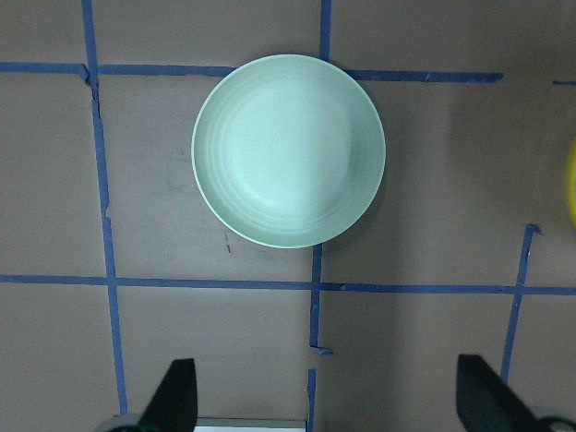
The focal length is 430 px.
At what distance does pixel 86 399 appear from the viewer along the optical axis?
1.828ft

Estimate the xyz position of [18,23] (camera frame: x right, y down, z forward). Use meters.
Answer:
(-0.274, -0.196, 0.433)

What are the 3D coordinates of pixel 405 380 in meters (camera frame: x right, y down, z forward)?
(0.150, 0.210, 0.544)

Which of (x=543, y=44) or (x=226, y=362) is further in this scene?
(x=226, y=362)

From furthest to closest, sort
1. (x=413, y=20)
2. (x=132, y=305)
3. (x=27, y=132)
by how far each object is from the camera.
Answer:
(x=132, y=305), (x=27, y=132), (x=413, y=20)

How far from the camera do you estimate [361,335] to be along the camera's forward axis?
0.53 meters

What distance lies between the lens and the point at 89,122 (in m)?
0.46

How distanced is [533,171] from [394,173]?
0.15 metres

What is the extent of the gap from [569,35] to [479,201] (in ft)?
0.62

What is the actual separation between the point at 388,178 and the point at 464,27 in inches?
6.69

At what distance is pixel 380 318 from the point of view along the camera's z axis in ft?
1.71

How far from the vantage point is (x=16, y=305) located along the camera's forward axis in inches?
20.48

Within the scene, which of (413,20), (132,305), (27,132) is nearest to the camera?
(413,20)

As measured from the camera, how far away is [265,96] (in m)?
0.45

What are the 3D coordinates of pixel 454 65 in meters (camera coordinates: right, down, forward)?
(0.172, -0.156, 0.438)

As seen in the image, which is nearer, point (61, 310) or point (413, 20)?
point (413, 20)

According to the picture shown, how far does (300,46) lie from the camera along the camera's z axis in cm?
43.7

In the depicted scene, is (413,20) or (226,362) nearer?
(413,20)

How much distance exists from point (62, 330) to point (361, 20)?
1.639 feet

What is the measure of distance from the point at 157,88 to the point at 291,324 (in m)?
0.31

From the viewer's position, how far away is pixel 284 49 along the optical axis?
0.44m

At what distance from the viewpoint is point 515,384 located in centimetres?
54.4

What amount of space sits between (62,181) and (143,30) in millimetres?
189
